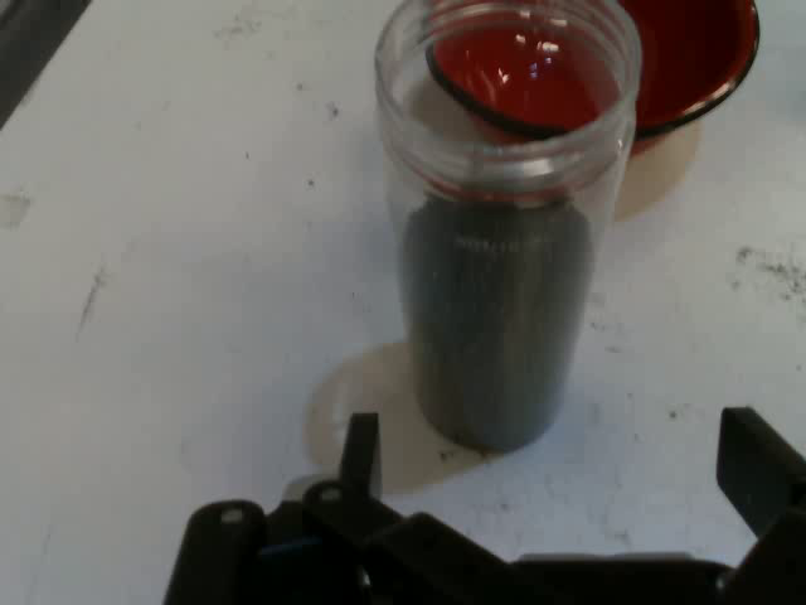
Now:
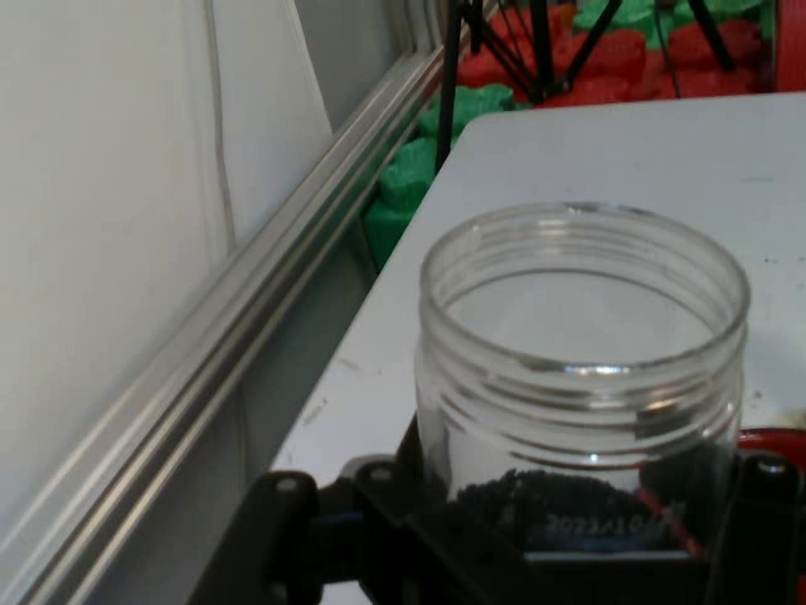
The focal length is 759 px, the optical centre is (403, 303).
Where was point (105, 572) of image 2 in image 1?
out of view
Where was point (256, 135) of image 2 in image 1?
out of view
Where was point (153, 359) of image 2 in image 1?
out of view
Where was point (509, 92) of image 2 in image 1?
out of view
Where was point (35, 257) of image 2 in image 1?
out of view
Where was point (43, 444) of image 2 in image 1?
out of view
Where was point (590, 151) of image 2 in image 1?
out of view
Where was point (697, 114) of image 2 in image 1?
out of view
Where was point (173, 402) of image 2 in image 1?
out of view
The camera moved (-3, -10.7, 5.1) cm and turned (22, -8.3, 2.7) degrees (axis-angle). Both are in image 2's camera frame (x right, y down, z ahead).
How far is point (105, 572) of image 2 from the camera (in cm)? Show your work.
Same point in image 1: out of view, so can't triangulate
Estimated depth ≈ 55.9 cm
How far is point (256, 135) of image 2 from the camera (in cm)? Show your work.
Same point in image 1: out of view, so can't triangulate
Estimated depth ≈ 86.5 cm
